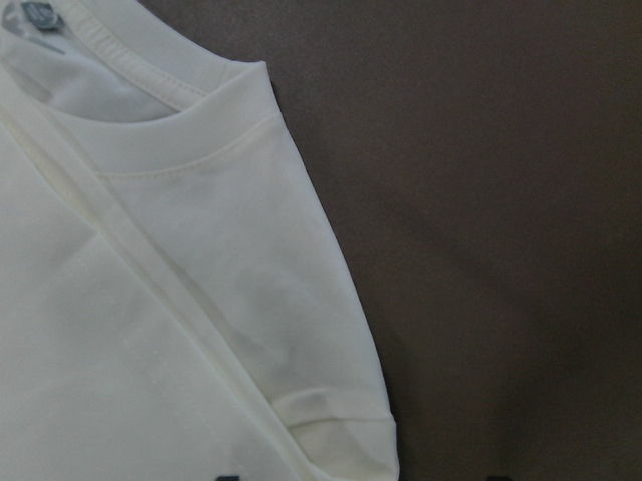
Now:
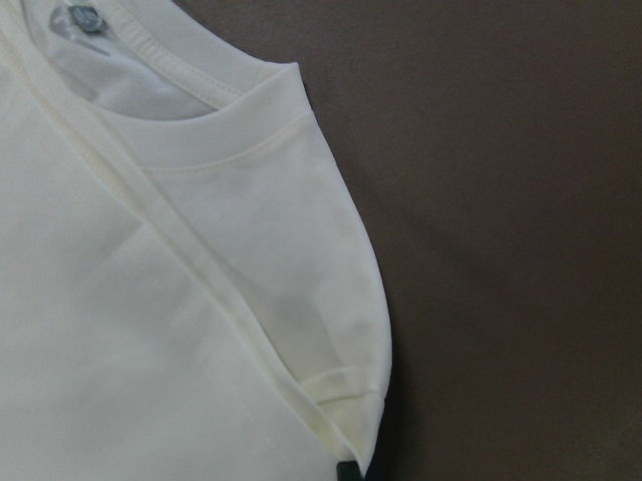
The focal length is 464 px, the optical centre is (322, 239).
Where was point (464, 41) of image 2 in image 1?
[441, 40]
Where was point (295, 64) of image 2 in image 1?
[262, 63]
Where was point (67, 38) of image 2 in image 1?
[20, 36]
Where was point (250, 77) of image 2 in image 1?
[215, 77]
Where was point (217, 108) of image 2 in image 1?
[178, 110]
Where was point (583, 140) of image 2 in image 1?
[567, 143]
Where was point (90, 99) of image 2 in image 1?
[43, 100]
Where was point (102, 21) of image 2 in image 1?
[58, 18]
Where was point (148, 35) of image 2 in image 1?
[107, 33]
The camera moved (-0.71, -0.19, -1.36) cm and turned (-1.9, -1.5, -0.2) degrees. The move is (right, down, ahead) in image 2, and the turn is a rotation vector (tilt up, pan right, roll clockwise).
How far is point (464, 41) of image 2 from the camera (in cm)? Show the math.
In image 1: (441, 40)
Lens distortion: small
Without the rotation = (441, 40) rotated by (1.9, 1.5, 0.2) degrees = (457, 20)
Parallax in y = 20 - 41 = -21 px
Pixels from centre = 20 - 239 = -219 px
Depth = (focal length * move down - pixels from centre * move ahead) / parallax = (464 * (-0.19) - (-219) * (-1.36)) / (-21) = (-88.16 - 297.84) / (-21) = -386 / (-21) = 18.4 cm
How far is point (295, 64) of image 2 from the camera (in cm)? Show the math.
In image 1: (262, 63)
Lens distortion: small
Without the rotation = (262, 63) rotated by (1.9, 1.5, 0.2) degrees = (274, 46)
Parallax in x = 274 - 295 = -21 px
Pixels from centre = 274 - 322 = -48 px
Depth = (focal length * move right - pixels from centre * move ahead) / parallax = (464 * (-0.71) - (-48) * (-1.36)) / (-21) = (-329.44 - 65.28) / (-21) = -394.72 / (-21) = 18.8 cm
